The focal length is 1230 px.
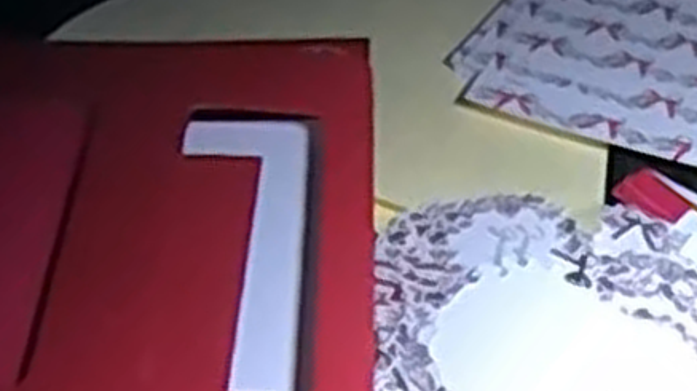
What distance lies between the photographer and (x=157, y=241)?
47.6 centimetres

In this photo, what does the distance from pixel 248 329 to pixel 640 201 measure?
0.641ft

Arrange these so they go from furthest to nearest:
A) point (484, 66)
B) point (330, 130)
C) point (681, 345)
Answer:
1. point (484, 66)
2. point (330, 130)
3. point (681, 345)

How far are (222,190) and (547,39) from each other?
0.699 feet

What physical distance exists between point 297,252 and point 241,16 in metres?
0.199

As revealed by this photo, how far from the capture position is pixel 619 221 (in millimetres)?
535

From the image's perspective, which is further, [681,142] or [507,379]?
[681,142]

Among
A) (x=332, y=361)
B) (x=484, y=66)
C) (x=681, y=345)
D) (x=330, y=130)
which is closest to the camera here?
(x=332, y=361)

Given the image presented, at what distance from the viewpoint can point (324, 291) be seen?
0.459 metres

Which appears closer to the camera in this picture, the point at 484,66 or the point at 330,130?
the point at 330,130

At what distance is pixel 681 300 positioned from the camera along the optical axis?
495 millimetres

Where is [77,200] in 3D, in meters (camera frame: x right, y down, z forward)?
(-0.106, 0.002, 0.481)

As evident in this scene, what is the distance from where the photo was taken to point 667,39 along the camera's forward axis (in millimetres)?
631

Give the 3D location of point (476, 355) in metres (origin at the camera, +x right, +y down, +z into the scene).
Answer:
(0.048, 0.060, 0.469)

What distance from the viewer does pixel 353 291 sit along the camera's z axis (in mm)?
455

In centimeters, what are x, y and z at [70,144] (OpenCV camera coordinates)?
(-11.3, -2.1, 50.1)

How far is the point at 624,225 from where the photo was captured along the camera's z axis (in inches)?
20.98

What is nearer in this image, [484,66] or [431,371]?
[431,371]

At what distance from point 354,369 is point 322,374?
0.011 m

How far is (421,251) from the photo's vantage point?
50.8 centimetres

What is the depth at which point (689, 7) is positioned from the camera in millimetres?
649

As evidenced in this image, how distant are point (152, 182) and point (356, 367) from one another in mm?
123

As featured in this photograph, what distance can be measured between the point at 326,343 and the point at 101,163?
0.415 ft
